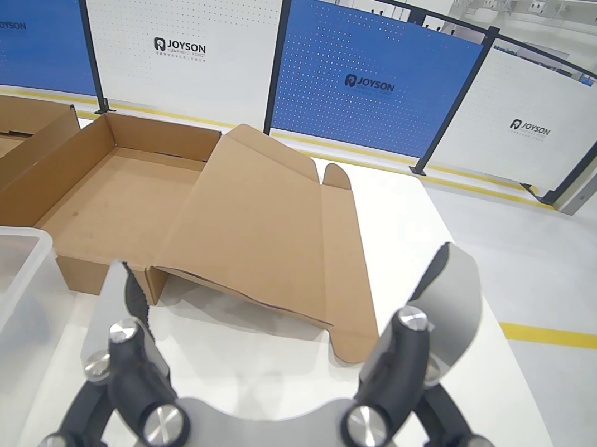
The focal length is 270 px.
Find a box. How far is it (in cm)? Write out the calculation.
Pixel: (238, 214)
Edges: (24, 171), (364, 261)
Span in pixels = √((364 - 24)² + (261 - 171)²) = 352 px
Physical span ≈ 47.7 cm
Depth = focal length · physical span / span in pixels = 270 · 47.7 / 352 = 36.6 cm
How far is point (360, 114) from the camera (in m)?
2.20
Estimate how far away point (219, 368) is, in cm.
26.4
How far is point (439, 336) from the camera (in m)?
0.08
